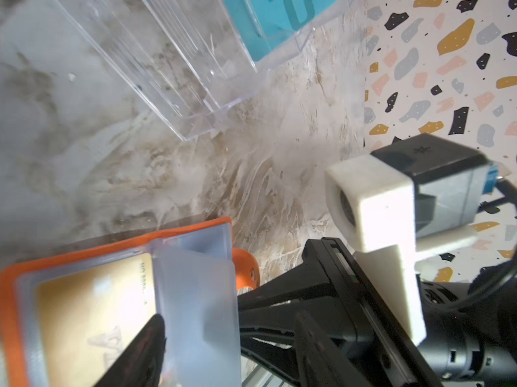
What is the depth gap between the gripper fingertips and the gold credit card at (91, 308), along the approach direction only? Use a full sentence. The gripper's remaining advance to be level with the gold credit card at (91, 308) is 0.8 in.
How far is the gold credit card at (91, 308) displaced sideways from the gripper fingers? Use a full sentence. The TCP must translate sideways to align with the gold credit card at (91, 308), by 2.9 in to the left.
